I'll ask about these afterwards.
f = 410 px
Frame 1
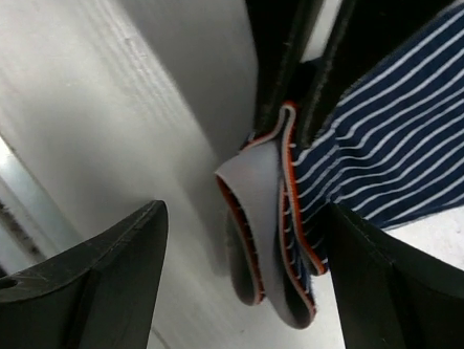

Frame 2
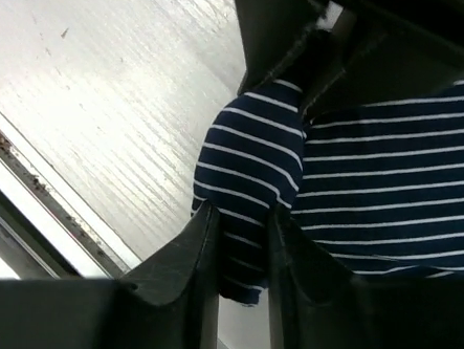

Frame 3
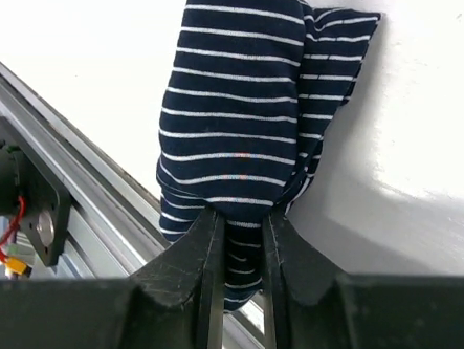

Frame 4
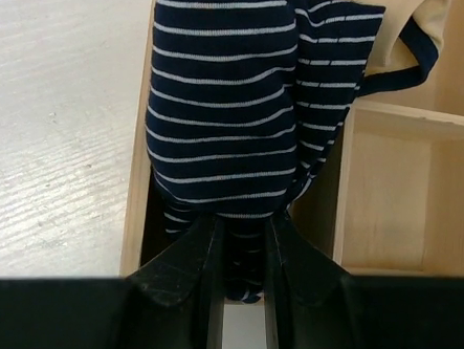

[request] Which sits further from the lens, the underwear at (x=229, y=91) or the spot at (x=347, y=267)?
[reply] the spot at (x=347, y=267)
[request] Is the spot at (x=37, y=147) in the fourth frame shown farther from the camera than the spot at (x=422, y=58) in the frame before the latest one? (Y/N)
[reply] Y
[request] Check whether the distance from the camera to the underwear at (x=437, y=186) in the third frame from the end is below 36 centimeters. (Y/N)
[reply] Y
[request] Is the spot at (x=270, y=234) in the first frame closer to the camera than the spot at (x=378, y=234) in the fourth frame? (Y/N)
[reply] Y
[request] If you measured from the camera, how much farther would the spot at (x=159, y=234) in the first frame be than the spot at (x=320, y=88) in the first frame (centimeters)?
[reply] 3.9 centimeters
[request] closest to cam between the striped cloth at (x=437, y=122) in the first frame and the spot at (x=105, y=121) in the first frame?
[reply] the spot at (x=105, y=121) in the first frame
